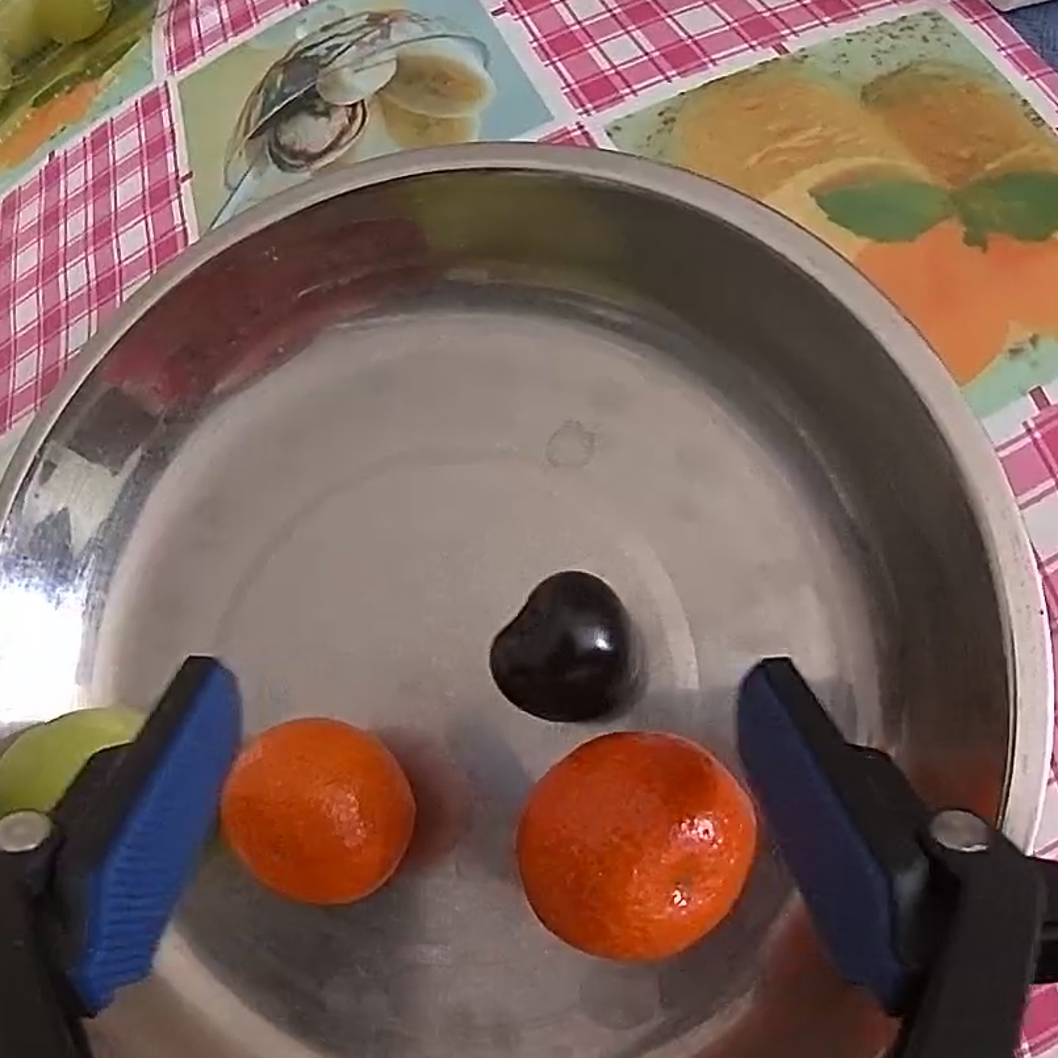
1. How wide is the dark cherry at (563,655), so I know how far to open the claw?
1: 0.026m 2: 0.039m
1
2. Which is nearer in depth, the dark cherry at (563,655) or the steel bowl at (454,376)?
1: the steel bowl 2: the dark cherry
2
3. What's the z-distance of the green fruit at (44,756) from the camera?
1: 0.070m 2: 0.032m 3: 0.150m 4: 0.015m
3
